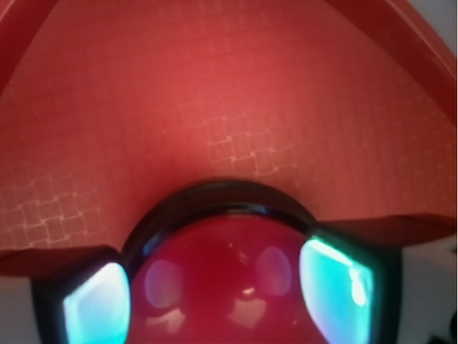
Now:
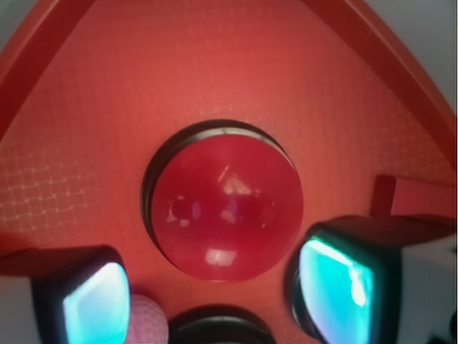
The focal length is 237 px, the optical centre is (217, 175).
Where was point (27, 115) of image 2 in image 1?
out of view
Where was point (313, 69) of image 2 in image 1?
[351, 91]
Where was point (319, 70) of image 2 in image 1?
[360, 93]
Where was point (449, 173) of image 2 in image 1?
out of view
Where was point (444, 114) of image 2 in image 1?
out of view
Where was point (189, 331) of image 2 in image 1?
out of view
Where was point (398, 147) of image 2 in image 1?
out of view
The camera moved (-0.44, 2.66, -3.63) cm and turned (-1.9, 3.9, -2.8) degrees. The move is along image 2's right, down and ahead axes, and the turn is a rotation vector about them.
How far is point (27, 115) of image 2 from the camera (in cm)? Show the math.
Match in image 1: out of view, so can't triangulate
Depth by eye: about 11.8 cm
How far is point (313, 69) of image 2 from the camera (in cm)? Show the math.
Match in image 1: (351, 91)
Lens distortion: too large to triangulate
Depth by eye: about 13.7 cm
